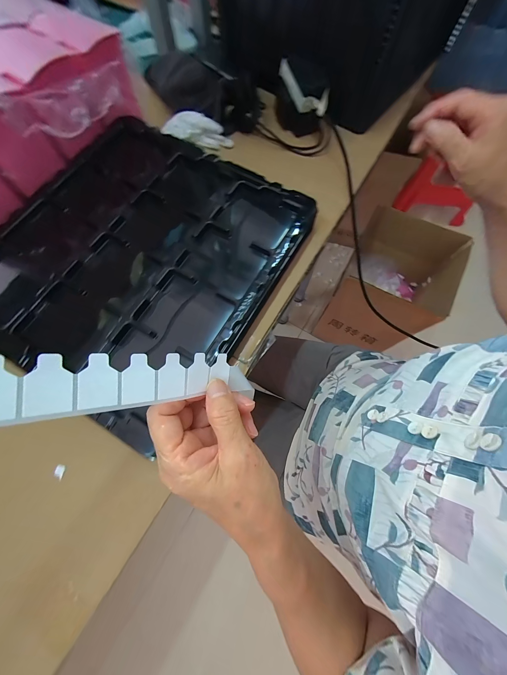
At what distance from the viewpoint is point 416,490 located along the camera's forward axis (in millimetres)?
185

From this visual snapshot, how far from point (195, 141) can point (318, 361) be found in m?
0.459

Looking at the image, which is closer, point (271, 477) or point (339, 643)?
point (271, 477)

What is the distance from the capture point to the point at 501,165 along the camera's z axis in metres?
0.259

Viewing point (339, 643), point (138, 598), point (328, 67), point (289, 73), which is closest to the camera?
point (339, 643)

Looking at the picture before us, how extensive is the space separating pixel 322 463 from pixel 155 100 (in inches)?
27.53

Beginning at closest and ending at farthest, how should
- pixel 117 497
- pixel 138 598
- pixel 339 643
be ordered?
pixel 339 643
pixel 117 497
pixel 138 598

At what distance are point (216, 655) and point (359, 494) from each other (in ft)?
5.641

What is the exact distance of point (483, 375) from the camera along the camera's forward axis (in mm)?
212

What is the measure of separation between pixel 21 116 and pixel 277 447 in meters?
0.581

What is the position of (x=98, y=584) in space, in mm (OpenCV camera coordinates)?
(-159, 254, 255)

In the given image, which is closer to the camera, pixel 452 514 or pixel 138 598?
pixel 452 514

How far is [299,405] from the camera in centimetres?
54.8

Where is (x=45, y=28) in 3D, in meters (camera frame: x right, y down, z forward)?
(-0.261, -0.388, 0.312)

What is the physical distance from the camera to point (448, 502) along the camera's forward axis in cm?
16.5

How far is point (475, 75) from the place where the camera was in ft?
2.541

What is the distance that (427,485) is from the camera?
182 millimetres

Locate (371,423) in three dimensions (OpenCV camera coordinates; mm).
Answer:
(125, 92, 265)

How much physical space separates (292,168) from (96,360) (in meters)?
0.450

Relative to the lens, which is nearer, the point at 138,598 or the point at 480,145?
the point at 480,145

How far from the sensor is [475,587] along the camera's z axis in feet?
0.454

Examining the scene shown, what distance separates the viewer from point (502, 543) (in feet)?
0.445

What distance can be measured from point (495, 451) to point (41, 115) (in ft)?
1.745
